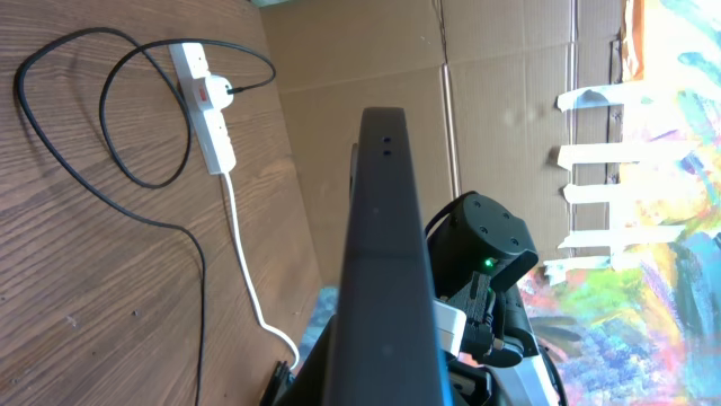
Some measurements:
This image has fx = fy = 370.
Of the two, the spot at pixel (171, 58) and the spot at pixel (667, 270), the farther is the spot at pixel (667, 270).
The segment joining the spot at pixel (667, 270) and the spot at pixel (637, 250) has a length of 4.4 inches.
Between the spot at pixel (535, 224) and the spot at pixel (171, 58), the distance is 37.5 inches.
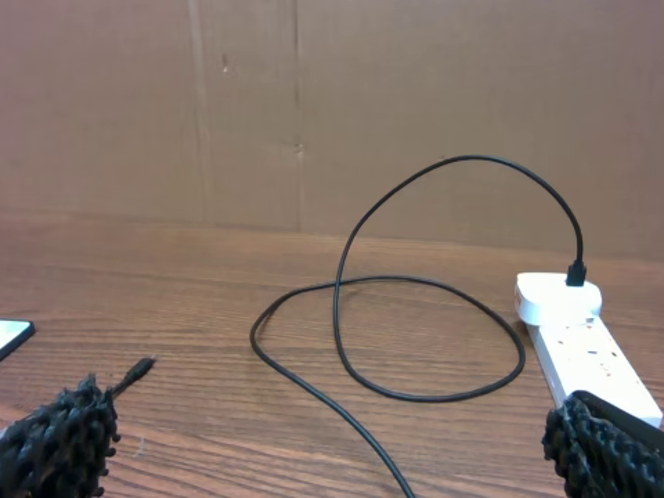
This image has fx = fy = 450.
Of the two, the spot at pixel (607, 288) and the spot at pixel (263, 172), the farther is the spot at pixel (263, 172).
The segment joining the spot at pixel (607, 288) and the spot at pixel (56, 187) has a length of 31.5 inches.
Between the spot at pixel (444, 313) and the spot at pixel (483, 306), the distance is 1.7 inches.
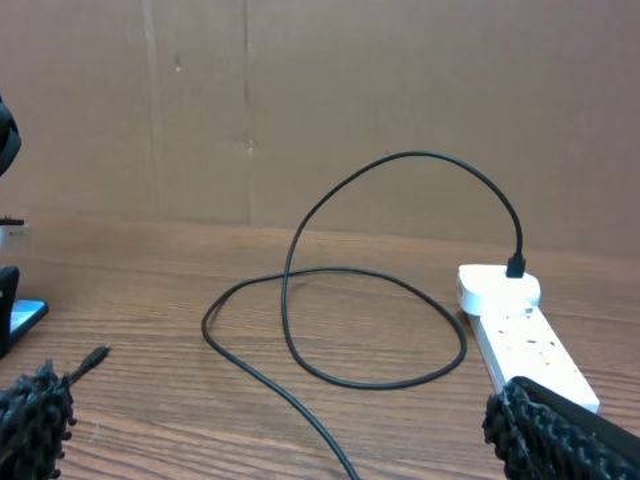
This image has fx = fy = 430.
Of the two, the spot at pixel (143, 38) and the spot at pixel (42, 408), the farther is the spot at pixel (143, 38).
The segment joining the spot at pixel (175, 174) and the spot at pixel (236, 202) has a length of 4.0 inches.
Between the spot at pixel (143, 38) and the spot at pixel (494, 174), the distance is 20.1 inches.
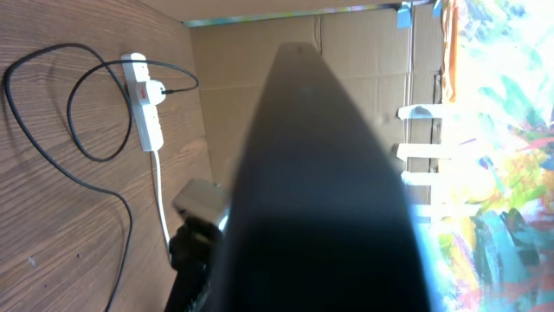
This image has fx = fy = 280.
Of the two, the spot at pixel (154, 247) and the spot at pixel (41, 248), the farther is the spot at pixel (154, 247).
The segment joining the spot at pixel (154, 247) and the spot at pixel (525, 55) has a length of 50.5 inches.
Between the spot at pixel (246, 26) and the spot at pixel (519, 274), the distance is 58.0 inches.
